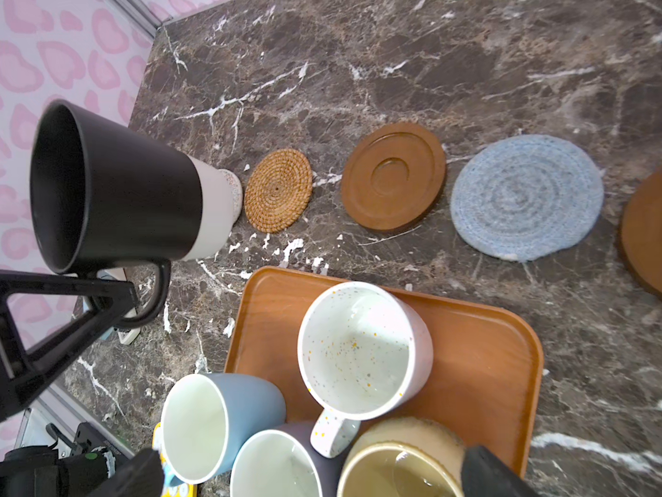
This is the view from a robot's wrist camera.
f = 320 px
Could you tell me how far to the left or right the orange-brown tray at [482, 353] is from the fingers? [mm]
For the orange-brown tray at [482, 353]: 145 mm to the right.

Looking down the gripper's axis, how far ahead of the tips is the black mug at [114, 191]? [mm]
Something like 102 mm.

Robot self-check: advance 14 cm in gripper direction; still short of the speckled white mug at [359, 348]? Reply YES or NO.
YES

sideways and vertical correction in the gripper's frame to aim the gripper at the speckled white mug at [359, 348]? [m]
To center the speckled white mug at [359, 348] on the tool axis, the gripper moves 0.048 m to the right and 0.105 m down.

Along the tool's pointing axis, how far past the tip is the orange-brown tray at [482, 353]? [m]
0.153 m from the fingertips.

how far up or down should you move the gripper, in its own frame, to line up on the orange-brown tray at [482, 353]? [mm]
For the arm to point straight at the orange-brown tray at [482, 353], its up/down shift in the gripper's own frame is 80 mm down.

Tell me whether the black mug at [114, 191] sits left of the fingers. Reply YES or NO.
YES

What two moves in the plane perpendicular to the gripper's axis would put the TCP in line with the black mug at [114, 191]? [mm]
In gripper coordinates, pointing the fingers straight at the black mug at [114, 191] calls for a shift of 101 mm to the left and 55 mm up.

